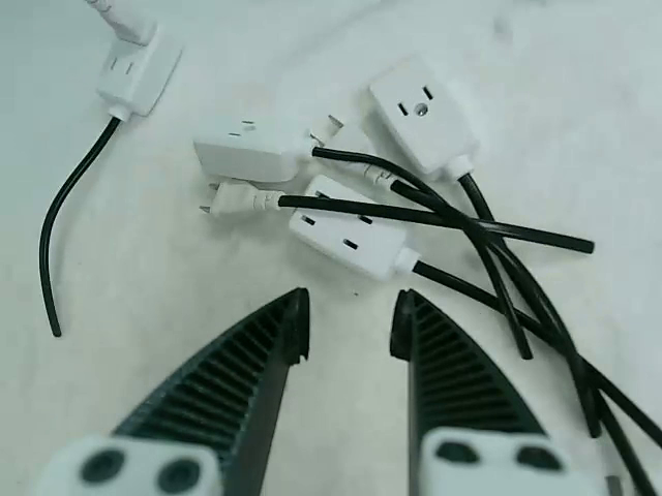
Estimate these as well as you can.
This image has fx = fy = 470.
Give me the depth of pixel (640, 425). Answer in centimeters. 15.8 centimeters.
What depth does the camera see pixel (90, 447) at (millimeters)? 74 millimeters.
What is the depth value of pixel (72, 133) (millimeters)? 270 millimeters.
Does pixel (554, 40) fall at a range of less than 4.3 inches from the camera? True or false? False.
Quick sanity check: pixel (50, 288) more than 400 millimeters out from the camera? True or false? False.
